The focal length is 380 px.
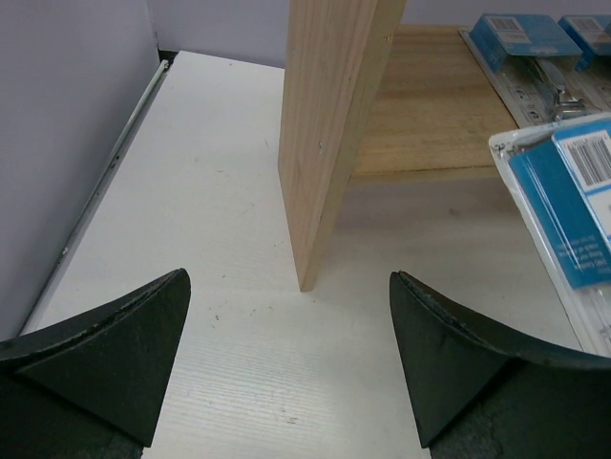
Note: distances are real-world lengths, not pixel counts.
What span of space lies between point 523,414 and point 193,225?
1.506 feet

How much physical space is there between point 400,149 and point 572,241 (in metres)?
0.152

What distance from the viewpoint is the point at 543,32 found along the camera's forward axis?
0.369 meters

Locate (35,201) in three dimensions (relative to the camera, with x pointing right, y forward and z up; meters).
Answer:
(-0.311, 0.431, 0.038)

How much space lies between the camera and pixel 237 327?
16.53 inches

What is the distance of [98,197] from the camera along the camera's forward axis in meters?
0.491

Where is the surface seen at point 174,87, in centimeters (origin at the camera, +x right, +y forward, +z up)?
(-21.2, 61.1, 23.9)

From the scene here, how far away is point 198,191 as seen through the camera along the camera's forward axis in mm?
510

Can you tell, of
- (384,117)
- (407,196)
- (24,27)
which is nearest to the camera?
(384,117)

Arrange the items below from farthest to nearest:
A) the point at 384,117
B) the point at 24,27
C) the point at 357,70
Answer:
the point at 24,27 → the point at 384,117 → the point at 357,70

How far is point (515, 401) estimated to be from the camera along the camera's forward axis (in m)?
0.063

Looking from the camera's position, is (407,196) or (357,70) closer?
(357,70)

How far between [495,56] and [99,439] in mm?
418

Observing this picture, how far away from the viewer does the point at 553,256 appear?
0.168 metres

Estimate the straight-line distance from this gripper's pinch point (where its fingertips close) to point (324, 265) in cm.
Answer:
32.5

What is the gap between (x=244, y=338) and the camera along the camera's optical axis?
0.414m

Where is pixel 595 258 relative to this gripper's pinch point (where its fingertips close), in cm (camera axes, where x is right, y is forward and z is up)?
(12.8, 0.7, 0.7)

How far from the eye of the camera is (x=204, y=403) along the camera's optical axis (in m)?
0.376

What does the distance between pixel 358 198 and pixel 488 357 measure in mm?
470

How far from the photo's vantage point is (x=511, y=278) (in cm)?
49.3

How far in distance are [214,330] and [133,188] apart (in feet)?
0.747

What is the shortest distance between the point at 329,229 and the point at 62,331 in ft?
0.852

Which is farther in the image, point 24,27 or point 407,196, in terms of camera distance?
point 407,196

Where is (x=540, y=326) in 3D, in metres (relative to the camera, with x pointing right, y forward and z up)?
(0.294, 0.461, -0.115)

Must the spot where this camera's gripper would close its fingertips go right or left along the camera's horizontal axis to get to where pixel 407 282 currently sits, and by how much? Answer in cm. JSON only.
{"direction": "right", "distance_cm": 4.0}

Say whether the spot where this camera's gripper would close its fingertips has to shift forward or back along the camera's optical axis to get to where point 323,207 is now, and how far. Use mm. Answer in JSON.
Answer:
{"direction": "forward", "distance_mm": 149}
